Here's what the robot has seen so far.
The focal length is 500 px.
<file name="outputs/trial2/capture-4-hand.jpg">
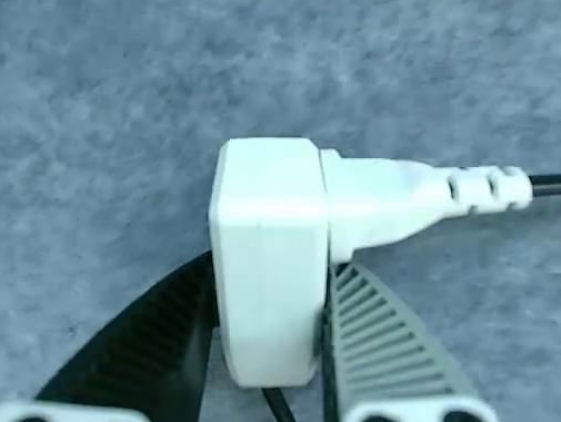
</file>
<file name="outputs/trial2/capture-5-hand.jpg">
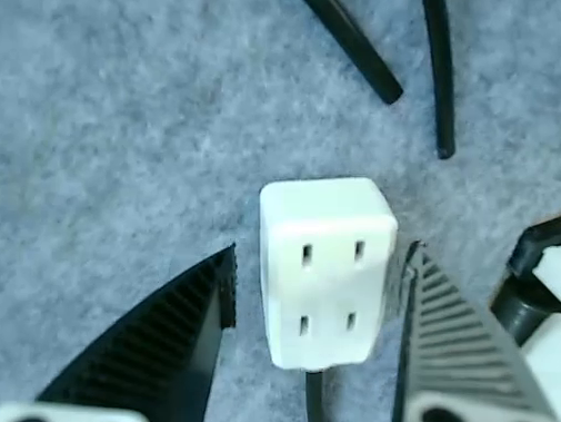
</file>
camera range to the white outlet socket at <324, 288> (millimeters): 119
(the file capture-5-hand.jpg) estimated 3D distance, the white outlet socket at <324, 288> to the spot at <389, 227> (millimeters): 21
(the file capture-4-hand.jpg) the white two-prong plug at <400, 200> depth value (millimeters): 97
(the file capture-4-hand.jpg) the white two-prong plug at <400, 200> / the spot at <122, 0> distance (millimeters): 74
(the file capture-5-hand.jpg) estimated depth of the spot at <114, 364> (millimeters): 89
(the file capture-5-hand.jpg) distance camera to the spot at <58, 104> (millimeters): 104
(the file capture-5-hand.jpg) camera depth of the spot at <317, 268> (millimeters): 116
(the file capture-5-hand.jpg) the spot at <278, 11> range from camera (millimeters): 102
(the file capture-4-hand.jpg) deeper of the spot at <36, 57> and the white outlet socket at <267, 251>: spot at <36, 57>
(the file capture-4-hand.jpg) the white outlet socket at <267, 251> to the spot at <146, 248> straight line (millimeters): 48
